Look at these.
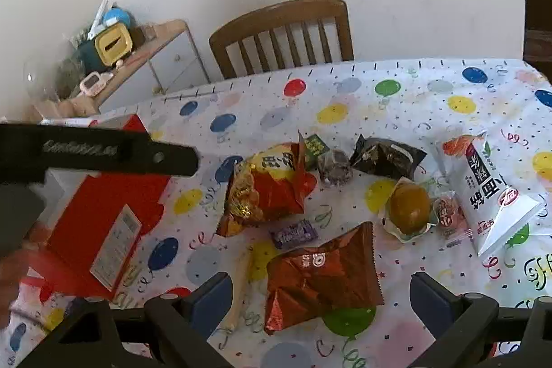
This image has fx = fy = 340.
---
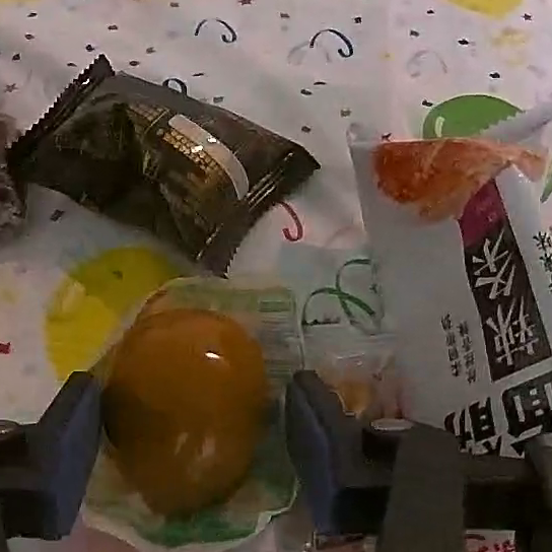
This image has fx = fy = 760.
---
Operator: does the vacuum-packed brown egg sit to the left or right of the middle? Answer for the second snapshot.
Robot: left
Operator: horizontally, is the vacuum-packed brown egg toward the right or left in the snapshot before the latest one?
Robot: right
